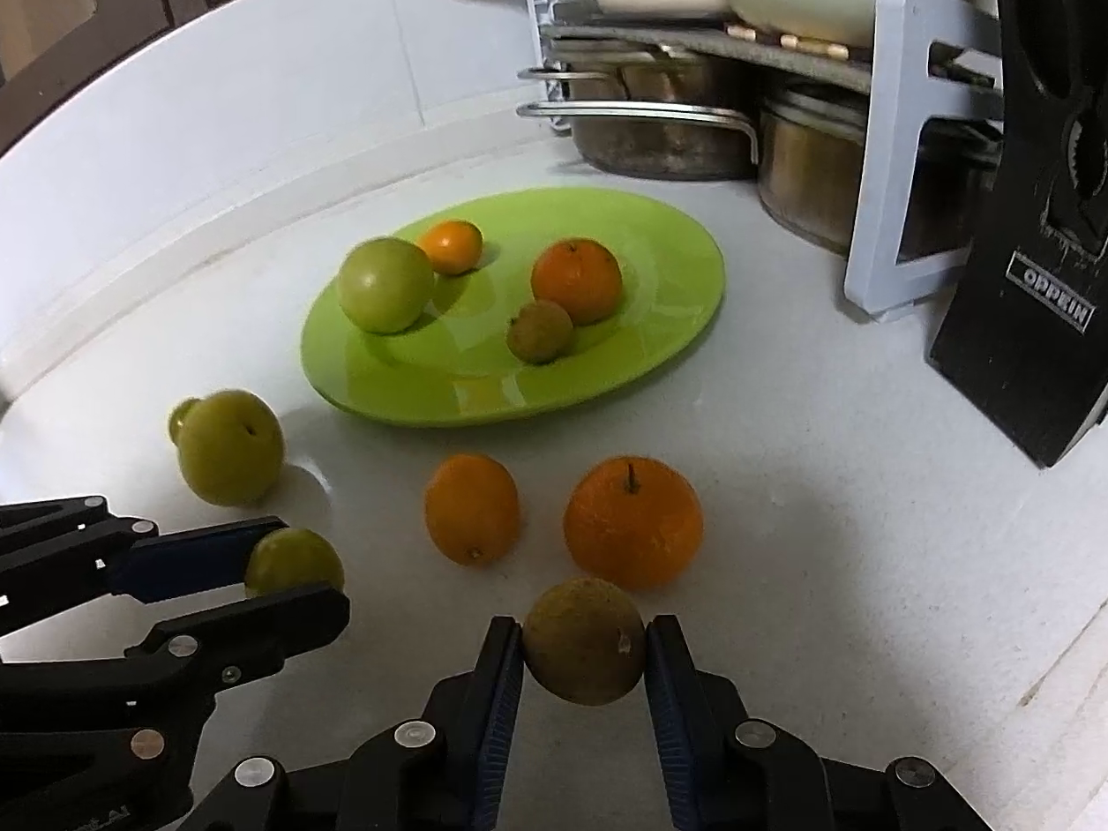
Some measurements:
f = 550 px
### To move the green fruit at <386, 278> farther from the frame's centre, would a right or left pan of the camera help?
right

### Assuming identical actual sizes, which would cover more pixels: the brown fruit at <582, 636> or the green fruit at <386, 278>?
the brown fruit

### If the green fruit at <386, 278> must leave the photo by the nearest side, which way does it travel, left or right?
left

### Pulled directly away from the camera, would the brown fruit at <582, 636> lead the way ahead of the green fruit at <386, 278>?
no

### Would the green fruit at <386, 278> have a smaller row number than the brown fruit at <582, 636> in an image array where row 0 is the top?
yes

